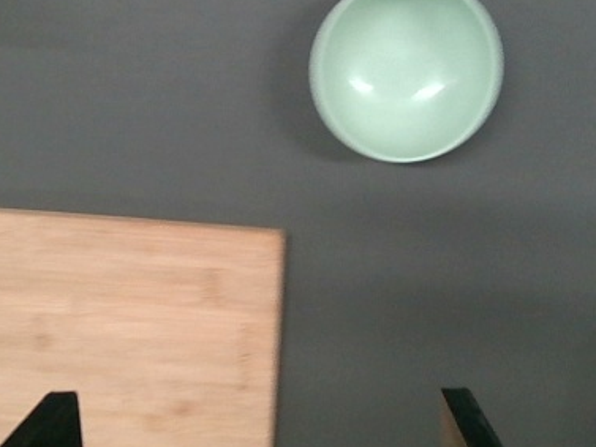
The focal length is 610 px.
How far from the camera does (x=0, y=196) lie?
53.9 cm

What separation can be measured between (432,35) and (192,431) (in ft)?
1.363

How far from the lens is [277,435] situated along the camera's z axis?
1.945 ft

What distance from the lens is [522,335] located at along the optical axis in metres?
0.555

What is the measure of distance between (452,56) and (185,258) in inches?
10.96

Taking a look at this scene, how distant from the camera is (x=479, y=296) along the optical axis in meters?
0.546

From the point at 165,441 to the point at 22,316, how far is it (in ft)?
0.580

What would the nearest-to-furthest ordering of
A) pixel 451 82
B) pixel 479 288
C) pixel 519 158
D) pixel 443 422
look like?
pixel 443 422, pixel 451 82, pixel 519 158, pixel 479 288

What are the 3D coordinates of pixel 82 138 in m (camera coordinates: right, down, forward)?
(-0.184, -0.073, 0.521)

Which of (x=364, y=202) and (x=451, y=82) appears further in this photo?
(x=364, y=202)

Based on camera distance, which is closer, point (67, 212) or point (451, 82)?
point (451, 82)

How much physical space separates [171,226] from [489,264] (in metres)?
0.279

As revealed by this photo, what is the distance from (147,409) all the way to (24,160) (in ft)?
0.834

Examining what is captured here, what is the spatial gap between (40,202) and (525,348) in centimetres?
45.3

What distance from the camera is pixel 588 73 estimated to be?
490mm

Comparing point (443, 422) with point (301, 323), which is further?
point (301, 323)

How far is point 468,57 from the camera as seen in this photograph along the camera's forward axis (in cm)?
46.3

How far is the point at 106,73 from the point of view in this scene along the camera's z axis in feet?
1.659

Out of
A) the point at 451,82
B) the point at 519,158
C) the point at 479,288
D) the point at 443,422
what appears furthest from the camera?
the point at 479,288

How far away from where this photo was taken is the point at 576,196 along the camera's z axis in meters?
0.518

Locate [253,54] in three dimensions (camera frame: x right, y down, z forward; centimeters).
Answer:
(-3.6, -13.9, 49.7)

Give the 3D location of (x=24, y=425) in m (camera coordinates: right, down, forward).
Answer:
(-0.059, 0.043, 0.133)

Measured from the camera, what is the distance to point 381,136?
0.487 m
